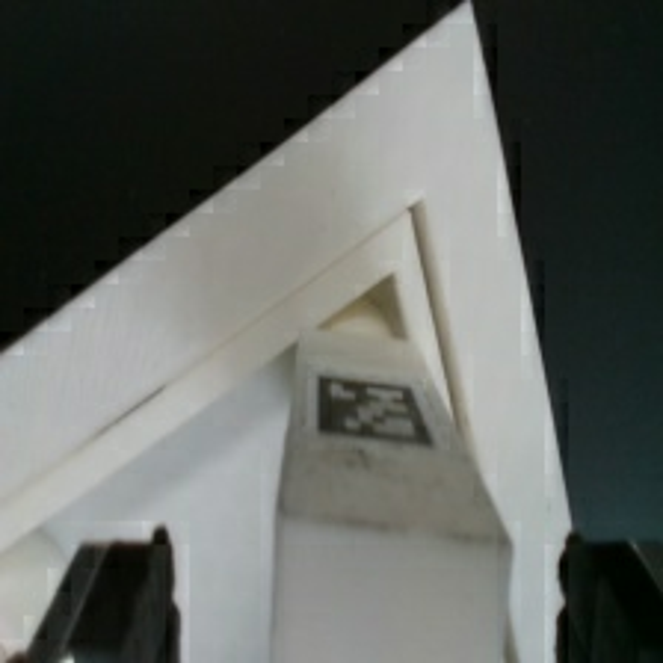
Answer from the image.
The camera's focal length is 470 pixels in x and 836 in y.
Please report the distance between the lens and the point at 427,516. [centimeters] 6.4cm.
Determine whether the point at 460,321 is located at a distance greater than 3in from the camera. Yes.
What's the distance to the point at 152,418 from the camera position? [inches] 4.9in.
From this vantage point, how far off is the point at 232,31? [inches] 5.5in.
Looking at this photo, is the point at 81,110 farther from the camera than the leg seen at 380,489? Yes.
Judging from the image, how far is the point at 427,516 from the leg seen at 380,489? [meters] 0.007m.
